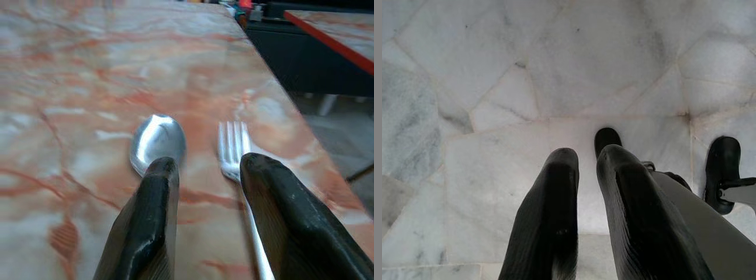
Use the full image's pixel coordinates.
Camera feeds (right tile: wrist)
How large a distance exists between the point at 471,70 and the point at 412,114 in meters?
0.231

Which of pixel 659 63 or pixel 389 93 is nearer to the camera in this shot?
pixel 659 63

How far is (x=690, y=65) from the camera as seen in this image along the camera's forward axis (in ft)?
2.029

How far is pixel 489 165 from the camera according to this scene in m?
0.692

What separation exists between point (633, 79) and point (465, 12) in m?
0.511

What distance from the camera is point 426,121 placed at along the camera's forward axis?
709 mm

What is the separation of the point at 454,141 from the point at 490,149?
4.51 inches

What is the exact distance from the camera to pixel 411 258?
74.1cm

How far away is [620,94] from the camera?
637 mm

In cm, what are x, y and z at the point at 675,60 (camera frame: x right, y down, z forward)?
(27.4, -21.2, 62.1)

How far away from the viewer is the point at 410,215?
0.732m

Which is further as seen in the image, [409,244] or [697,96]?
[409,244]

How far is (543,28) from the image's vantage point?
649 millimetres

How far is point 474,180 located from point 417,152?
201 mm

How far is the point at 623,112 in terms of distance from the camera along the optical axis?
2.091 feet

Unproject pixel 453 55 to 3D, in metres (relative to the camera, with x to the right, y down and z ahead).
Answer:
(-0.341, -0.248, 0.687)
